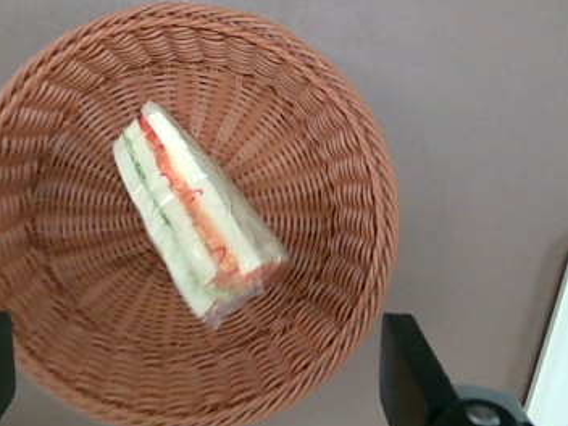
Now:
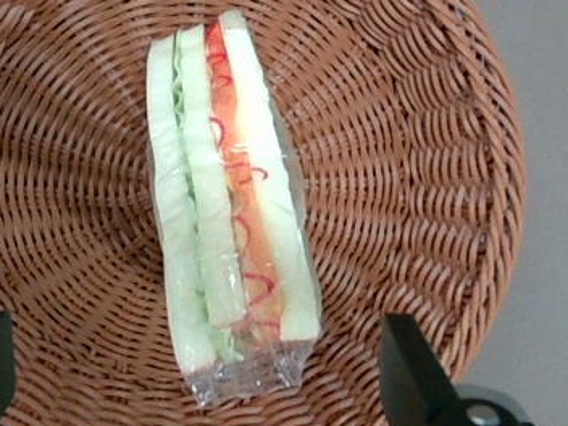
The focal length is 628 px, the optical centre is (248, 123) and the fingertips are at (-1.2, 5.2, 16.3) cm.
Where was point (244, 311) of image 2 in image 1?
[216, 269]
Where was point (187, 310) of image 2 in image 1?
[187, 284]
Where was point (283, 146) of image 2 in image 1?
[205, 171]
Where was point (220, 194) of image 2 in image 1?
[181, 214]
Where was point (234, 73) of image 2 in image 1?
[163, 140]
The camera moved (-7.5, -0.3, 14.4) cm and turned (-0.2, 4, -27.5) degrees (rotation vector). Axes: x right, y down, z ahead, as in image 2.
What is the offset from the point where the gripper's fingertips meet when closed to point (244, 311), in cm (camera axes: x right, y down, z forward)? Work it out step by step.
Same point in image 1: (216, 269)
Lens distortion: small
With the camera's turn undone = (216, 269) rotated by (0.2, -4, 27.5) degrees = (109, 226)
Parallax in x = 109 − 244 = -135 px
Pixels from centre = 109 − 248 = -139 px
Depth = (focal length × move right − pixels from centre × move ahead) ÷ parallax = (628 × (-7.5) − (-139) × 14.4) ÷ (-135) = (-4710 − (-2001.6)) ÷ (-135) = -2708.4 ÷ (-135) = 20.1 cm
Right of the camera = (x − centre x) × depth ÷ focal length = (244 − 248) × 20.1 ÷ 628 = -0.1 cm
Down from the camera = (y − centre y) × depth ÷ focal length = (311 − 123) × 20.1 ÷ 628 = 6.0 cm
Offset = (right, down, depth) − fingertips = (-0.1, 6.0, 20.1) − (-1.2, 5.2, 16.3) = (1.1, 0.8, 3.8) cm
Between the fingers? no
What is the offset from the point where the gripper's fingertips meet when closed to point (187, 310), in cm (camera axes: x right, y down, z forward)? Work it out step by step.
Same point in image 1: (187, 284)
Lens distortion: small
With the camera's turn undone = (187, 284) rotated by (0.2, -4, 27.5) degrees = (76, 227)
Parallax in x = 76 − 187 = -111 px
Pixels from centre = 76 − 248 = -172 px
Depth = (focal length × move right − pixels from centre × move ahead) ÷ parallax = (628 × (-7.5) − (-172) × 14.4) ÷ (-111) = (-4710 − (-2476.8)) ÷ (-111) = -2233.2 ÷ (-111) = 20.1 cm
Right of the camera = (x − centre x) × depth ÷ focal length = (187 − 248) × 20.1 ÷ 628 = -2.0 cm
Down from the camera = (y − centre y) × depth ÷ focal length = (310 − 123) × 20.1 ÷ 628 = 6.0 cm
Offset = (right, down, depth) − fingertips = (-2.0, 6.0, 20.1) − (-1.2, 5.2, 16.3) = (-0.8, 0.8, 3.8) cm
Between the fingers? no
